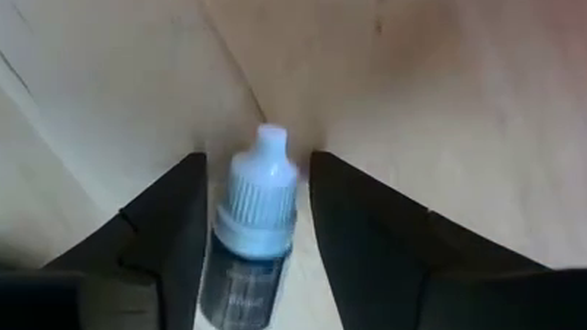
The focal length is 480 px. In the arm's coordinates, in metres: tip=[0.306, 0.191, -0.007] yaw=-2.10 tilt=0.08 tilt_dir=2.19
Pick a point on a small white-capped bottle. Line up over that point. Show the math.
Small white-capped bottle: at (248, 231)
Spot straight below the gripper: (271, 177)
Gap right in the image ≈ -0.005 m
Gap up in the image ≈ -0.007 m
Image right, in the arm's axes = (cos(yaw), sin(yaw)) = (cos(-2.10), sin(-2.10)) = (-0.505, -0.863)
Image up, in the arm's axes = (-sin(yaw), cos(yaw)) = (0.863, -0.505)
Move = gap right × image right + gap up × image up = -0.005 × (-0.505, -0.863) + (-0.007) × (0.863, -0.505) = (-0.004, 0.008) m
New position = tip + move = (0.306, 0.191) + (-0.004, 0.008) = (0.302, 0.199) m
Length of the move = √((-0.004)² + 0.008²) = 0.009 m
Already lined up (within 0.02 m)? 0.009 < 0.02, so yes
